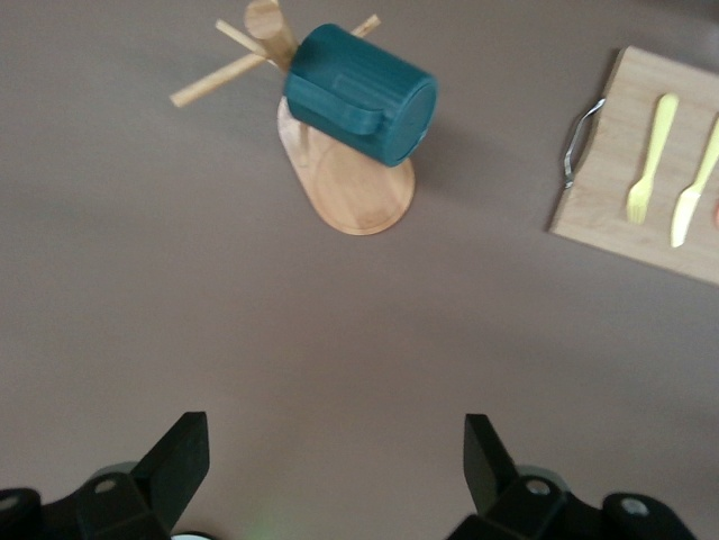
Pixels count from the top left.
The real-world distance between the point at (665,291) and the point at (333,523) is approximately 61.0 cm.
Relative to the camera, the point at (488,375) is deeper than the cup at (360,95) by 32.4 cm.
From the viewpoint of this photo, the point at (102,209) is 59.3 cm away.
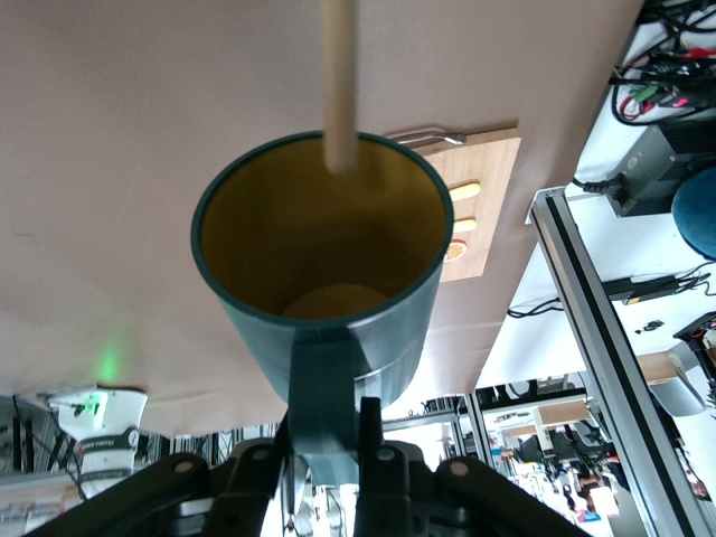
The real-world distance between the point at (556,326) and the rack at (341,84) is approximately 93.5 cm.
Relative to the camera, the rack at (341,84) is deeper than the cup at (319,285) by 17.3 cm.
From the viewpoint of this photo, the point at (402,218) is 17.2 cm away.
